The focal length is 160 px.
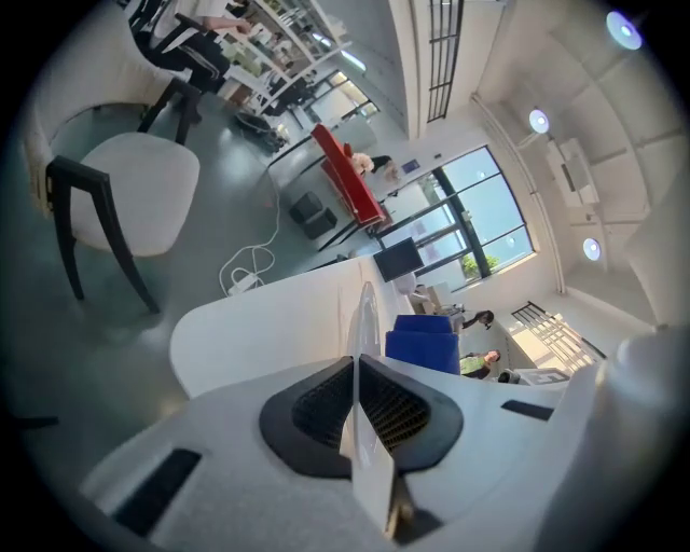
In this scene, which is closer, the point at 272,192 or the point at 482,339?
the point at 272,192

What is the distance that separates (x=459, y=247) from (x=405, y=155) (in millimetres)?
3018

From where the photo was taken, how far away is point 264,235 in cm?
117.4

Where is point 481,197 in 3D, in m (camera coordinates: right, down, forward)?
(3.662, -2.197, 3.651)

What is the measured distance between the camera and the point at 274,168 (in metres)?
1.634

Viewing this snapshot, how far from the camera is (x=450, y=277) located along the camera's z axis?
4441 mm

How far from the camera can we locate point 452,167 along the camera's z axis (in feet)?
12.175

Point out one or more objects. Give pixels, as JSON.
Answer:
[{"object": "plate", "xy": [371, 473]}]

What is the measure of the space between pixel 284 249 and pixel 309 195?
584mm

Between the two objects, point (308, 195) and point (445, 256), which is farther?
point (445, 256)

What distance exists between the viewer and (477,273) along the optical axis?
413.6 cm

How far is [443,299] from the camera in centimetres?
359.5

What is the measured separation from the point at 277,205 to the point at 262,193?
183 millimetres

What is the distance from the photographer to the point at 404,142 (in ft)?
12.368

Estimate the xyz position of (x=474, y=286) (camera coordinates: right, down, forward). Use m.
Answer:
(3.499, 0.305, 4.008)

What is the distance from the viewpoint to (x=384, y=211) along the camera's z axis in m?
4.334

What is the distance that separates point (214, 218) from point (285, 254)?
0.600 metres

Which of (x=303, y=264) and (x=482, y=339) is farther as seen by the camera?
(x=482, y=339)
